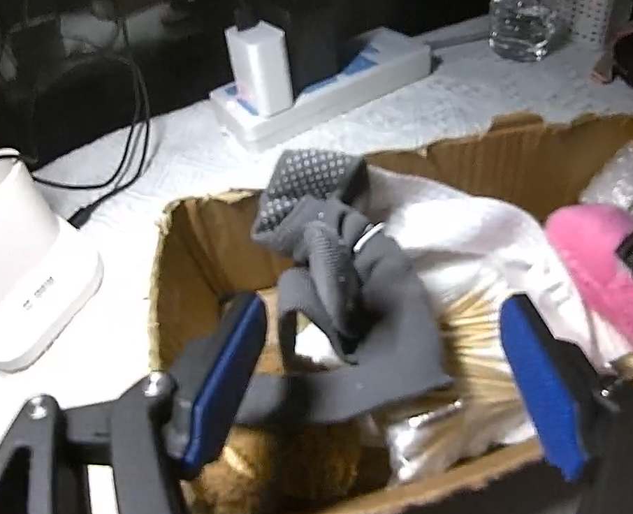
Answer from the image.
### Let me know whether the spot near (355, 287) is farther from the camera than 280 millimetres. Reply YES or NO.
NO

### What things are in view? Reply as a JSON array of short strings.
["cardboard box", "dark grey fabric item", "white cloth", "bundle of thin wooden sticks", "pink fuzzy item", "power strip", "white plug-in adapter", "black cables", "white device", "clear glass container"]

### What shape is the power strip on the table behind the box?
It is a long rectangular bar.

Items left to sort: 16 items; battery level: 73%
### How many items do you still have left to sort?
I have 16 items left to sort.

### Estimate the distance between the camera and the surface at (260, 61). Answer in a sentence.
Seen from the camera, the surface at (260, 61) lies at a depth of 261 millimetres.

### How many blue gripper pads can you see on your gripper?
Two blue pads

